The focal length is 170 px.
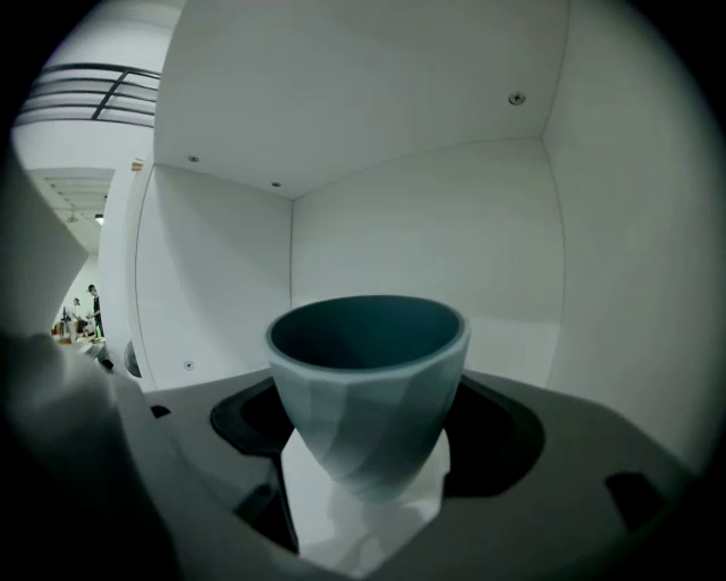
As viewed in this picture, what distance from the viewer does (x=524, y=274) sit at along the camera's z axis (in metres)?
0.120

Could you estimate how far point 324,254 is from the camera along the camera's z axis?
24.9cm

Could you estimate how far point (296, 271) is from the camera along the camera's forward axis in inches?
11.32

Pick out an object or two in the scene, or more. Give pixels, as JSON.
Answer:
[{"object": "faceted teal cup", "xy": [370, 385]}]

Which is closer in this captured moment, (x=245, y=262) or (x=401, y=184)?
(x=401, y=184)

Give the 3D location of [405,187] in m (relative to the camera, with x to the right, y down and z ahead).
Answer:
(0.046, -0.114, 0.177)

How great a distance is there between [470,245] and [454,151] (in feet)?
0.345

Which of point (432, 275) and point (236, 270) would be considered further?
point (236, 270)

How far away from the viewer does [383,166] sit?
0.188 meters

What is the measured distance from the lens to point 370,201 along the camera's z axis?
20.3cm

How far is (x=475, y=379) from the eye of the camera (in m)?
0.083

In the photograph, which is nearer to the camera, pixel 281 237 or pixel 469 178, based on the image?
pixel 469 178

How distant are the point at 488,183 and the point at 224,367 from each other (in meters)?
0.404

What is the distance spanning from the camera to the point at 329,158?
17.8 centimetres

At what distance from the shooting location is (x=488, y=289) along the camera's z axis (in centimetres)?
13.9

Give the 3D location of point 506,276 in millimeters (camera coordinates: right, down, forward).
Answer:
(128, -10, 130)

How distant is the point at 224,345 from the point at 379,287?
24.0 cm

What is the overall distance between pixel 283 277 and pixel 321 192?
0.519 ft
